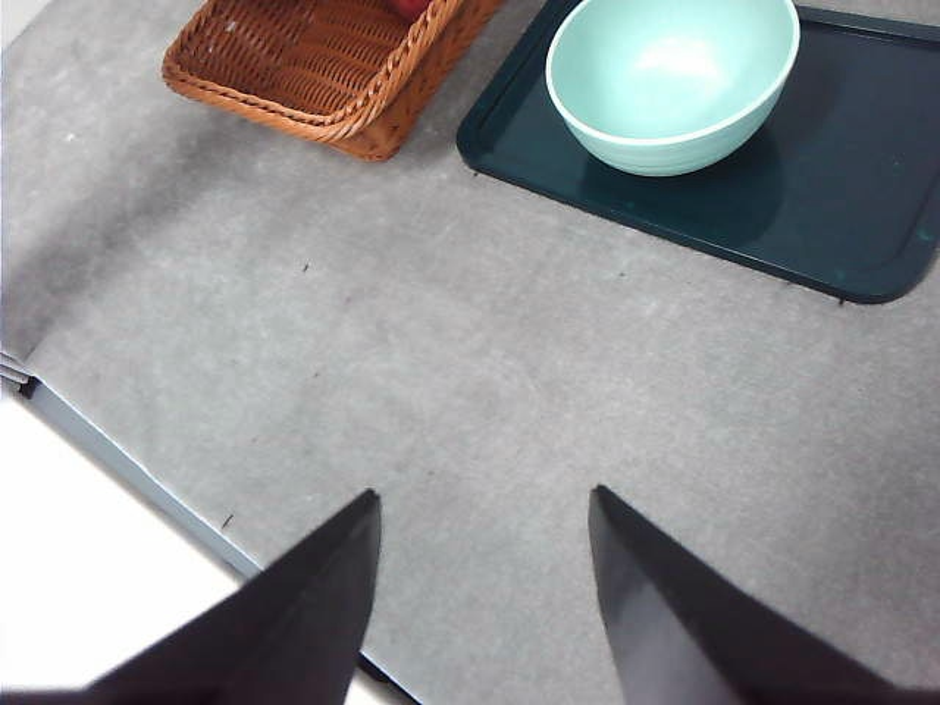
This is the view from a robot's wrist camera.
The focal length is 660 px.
Specify the displacement of the fingertips to the dark tray at <824, 204>, resolved along the gripper's left-right, up-down and forward-back axes.
right 168 mm, up 21 mm and forward 227 mm
Specify the displacement of the fingertips to the teal bowl at <664, 84>, resolved along the gripper's left-right, up-down and forward-back axes.
right 105 mm, up 77 mm and forward 308 mm
